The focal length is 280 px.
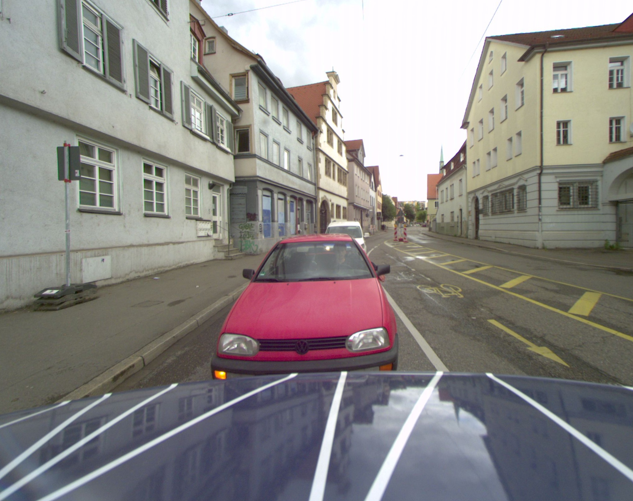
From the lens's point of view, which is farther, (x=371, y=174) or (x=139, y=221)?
(x=371, y=174)

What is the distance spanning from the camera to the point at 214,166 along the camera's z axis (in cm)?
1205

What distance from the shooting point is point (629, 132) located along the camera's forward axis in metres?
12.7

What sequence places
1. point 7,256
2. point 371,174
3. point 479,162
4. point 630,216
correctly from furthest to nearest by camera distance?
point 371,174
point 479,162
point 630,216
point 7,256

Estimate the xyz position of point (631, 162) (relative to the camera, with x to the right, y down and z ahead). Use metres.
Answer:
(15.02, -4.16, 11.75)

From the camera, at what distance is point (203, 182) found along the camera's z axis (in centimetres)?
1176

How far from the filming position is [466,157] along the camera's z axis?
27639 millimetres

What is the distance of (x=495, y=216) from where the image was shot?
19.8 m

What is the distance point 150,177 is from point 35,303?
4.49 meters

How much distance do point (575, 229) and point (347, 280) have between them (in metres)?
16.7

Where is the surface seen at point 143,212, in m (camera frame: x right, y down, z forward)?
(-4.99, -1.14, 8.75)

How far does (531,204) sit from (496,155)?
6355 mm

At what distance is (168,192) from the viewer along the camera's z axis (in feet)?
31.7

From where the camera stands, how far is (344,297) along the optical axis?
10.0ft

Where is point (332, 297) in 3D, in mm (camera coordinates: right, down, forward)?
(188, 507, 3154)

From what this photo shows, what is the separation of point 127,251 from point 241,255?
18.4 ft

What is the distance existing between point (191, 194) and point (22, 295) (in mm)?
6228

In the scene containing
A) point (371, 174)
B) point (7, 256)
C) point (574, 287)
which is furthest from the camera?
point (371, 174)

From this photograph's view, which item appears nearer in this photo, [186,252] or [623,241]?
[186,252]

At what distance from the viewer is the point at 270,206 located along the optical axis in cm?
1618

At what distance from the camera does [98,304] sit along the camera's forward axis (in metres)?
6.37

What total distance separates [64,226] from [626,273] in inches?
602

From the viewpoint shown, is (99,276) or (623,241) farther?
(623,241)
